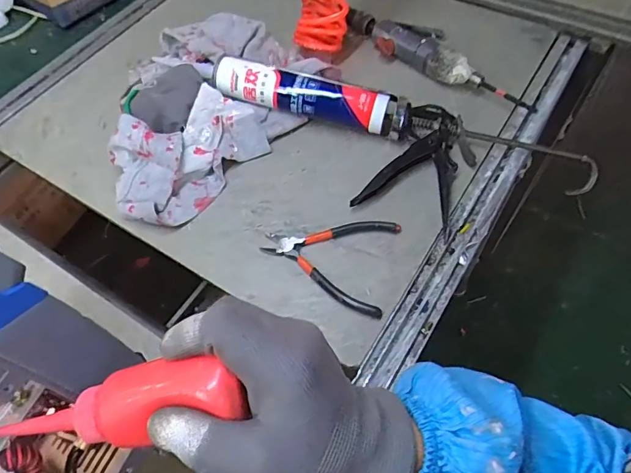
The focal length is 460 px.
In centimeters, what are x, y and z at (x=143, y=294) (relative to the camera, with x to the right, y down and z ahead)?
(-52.1, 17.7, 137.8)

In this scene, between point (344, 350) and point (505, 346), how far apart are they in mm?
1008

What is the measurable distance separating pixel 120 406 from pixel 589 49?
2.723ft

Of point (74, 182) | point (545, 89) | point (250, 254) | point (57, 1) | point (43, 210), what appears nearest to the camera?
point (250, 254)

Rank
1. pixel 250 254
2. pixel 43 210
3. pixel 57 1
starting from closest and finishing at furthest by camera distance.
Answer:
pixel 250 254
pixel 57 1
pixel 43 210

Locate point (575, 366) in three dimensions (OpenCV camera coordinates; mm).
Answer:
(714, 358, 1249)

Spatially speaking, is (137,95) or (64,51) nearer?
(137,95)

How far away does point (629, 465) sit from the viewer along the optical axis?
29.1 cm

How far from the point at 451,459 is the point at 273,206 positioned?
0.362m

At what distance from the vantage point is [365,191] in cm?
53.8

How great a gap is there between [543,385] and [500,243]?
1.331 feet

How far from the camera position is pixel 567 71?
2.300ft

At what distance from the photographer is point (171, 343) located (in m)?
0.232

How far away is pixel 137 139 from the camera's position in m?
0.533

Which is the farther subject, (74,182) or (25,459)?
(74,182)

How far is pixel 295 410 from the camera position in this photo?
0.217 metres

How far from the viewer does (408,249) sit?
0.513 meters

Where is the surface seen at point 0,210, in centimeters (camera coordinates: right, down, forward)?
(-88.3, -7.3, 127.7)

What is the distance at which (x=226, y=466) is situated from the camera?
210 mm

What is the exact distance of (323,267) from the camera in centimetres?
50.1

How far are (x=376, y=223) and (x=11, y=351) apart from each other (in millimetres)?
360

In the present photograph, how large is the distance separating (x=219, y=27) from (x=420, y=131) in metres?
0.347

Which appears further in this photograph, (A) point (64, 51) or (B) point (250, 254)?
(A) point (64, 51)
